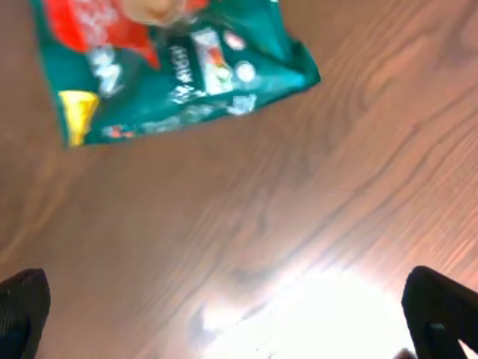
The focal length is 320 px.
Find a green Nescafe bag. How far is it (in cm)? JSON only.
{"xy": [225, 64], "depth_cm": 24.5}
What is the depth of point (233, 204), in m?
0.331
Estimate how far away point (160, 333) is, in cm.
34.1
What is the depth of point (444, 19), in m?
0.320
